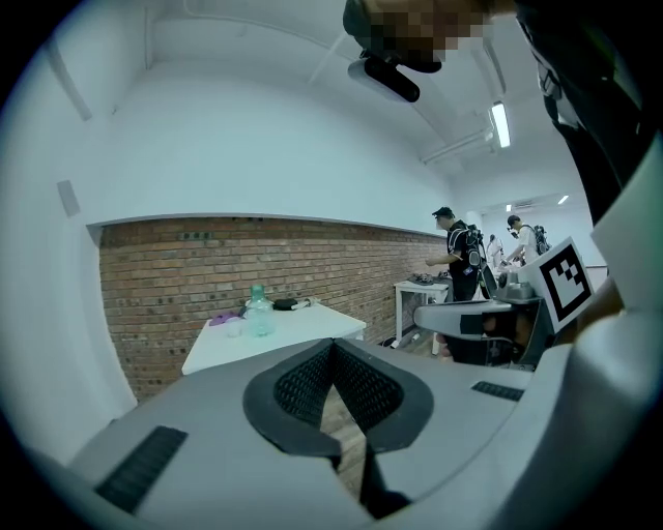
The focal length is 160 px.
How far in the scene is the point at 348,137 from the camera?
1.422 metres

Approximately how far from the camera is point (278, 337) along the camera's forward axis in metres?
0.672

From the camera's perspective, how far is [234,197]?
875 mm

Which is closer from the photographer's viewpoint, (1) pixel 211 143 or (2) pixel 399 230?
(1) pixel 211 143

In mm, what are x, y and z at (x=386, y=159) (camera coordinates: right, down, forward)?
(747, -1357, 1758)

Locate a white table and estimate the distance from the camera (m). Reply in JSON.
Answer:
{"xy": [301, 334], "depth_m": 0.706}

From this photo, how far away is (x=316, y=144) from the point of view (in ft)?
3.969

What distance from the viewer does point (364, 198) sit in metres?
1.479

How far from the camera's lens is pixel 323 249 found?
4.495 ft

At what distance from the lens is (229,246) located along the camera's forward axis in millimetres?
977

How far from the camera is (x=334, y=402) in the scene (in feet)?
3.247

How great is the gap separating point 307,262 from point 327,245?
0.254 meters

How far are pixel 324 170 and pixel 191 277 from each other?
4.354 ft

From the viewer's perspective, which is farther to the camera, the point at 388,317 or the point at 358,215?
the point at 388,317

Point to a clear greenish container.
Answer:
(259, 308)

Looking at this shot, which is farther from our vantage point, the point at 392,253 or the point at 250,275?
the point at 392,253

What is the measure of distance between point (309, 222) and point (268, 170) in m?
0.521

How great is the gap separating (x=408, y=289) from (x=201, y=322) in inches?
78.60

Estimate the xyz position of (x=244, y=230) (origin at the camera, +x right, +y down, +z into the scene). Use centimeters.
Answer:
(-61.0, -24.0, 103.5)
